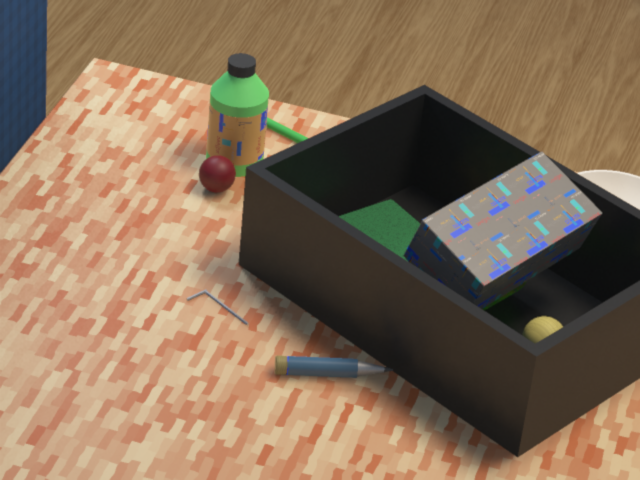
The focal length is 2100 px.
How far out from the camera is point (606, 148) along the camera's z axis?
12.740 feet

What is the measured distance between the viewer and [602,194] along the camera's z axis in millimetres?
2087

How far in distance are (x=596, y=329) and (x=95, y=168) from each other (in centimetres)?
62.0

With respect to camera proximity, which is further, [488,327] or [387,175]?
[387,175]

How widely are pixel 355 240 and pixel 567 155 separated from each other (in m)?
1.916

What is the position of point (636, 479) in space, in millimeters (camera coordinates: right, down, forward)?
(291, 220, 1924)

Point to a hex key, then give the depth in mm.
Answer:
(219, 302), 2083 mm

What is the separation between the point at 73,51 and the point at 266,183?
201.2cm

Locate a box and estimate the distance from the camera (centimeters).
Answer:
(504, 231), 200.5 centimeters

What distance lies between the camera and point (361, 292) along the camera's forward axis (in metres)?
2.012

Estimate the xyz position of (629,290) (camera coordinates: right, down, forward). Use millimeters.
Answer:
(289, 47, 1959)

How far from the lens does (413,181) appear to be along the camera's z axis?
2.280 meters

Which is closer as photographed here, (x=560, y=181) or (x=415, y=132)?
(x=560, y=181)

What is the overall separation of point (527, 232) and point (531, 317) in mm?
127

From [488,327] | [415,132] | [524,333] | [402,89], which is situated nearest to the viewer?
[488,327]

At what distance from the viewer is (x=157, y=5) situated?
4173 millimetres

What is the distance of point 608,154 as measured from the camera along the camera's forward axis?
386.7cm

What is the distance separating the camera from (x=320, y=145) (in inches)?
83.58

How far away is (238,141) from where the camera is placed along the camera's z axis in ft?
7.364
